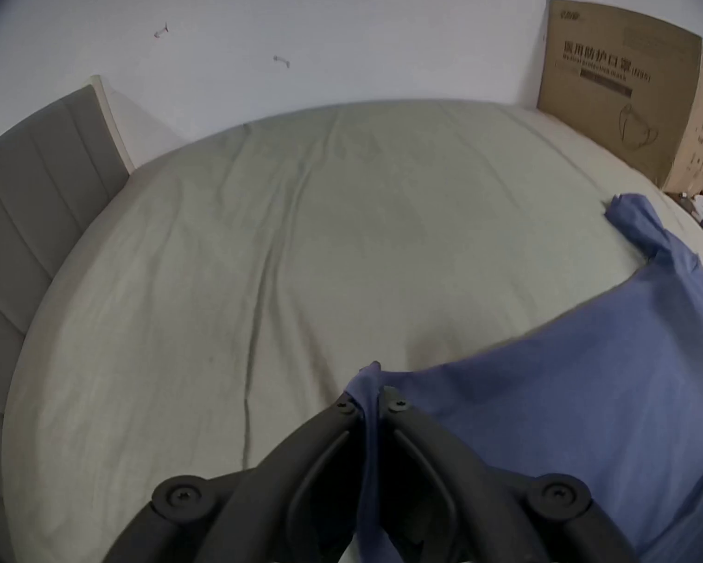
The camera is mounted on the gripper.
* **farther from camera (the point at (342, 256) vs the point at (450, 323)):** the point at (342, 256)
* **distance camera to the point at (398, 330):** 18.2 centimetres
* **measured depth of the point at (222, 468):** 12.8 centimetres
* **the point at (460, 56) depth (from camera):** 58.5 centimetres
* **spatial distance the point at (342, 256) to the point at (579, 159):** 55.4 centimetres
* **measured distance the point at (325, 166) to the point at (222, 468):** 37.3 centimetres
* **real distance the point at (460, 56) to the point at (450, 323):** 89.0 centimetres
